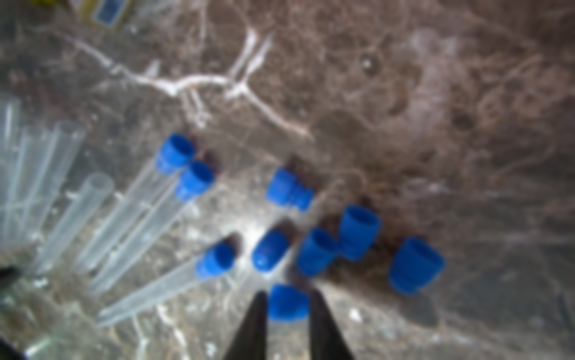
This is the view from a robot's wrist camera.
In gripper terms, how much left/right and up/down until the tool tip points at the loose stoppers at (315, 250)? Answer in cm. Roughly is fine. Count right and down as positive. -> (1, -2)
